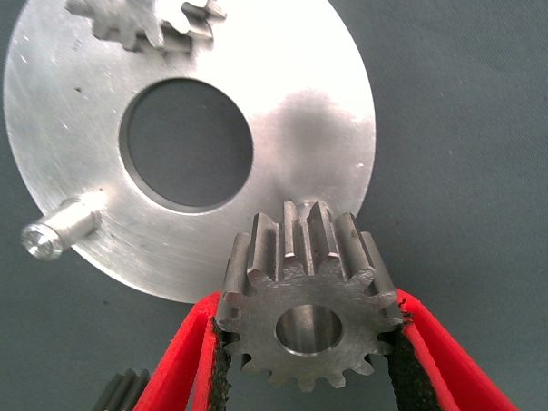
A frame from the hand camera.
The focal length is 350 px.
[request] How much distance separates the camera from the gear at (147, 18) in centimeters? Use a full sentence.
[reply] From the viewpoint of this photo, the gear at (147, 18) is 8.9 cm away.
[request] Which object has the greater depth, the disc at (288, 127) or the point at (326, 309)? Use a full sentence.
[reply] Between the point at (326, 309) and the disc at (288, 127), the one that lies farther from the camera is the disc at (288, 127).
[request] What distance separates the point at (12, 25) from the disc at (288, 127) in centimeters? Use a full sentence.
[reply] The straight-line distance between the point at (12, 25) and the disc at (288, 127) is 10.2 cm.
[request] Find the depth of the point at (310, 198). In centimeters, please. Use a full sentence.
[reply] The point at (310, 198) lies at roughly 13.1 cm from the camera.
[request] What is the depth value of the point at (461, 159) in centimeters? Use a full sentence.
[reply] The point at (461, 159) lies at roughly 12.8 cm from the camera.
[request] Find the depth of the point at (41, 248). In centimeters, please. Use a full sentence.
[reply] The depth of the point at (41, 248) is 11.8 cm.
